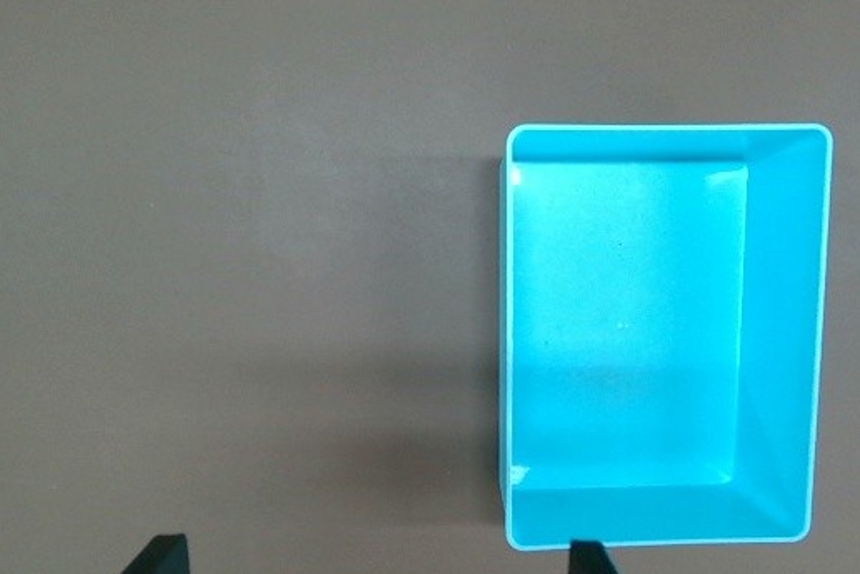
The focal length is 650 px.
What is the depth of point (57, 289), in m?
0.563
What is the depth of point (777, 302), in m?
0.533
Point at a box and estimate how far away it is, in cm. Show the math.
Pixel: (784, 334)
Endpoints: (666, 127), (666, 544)
Apparent size = 544 - 127 = 417 px
True size: about 32.1 cm
Depth = focal length * true size / apparent size = 650 * 32.1 / 417 = 50.0 cm
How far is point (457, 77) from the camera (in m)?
0.556
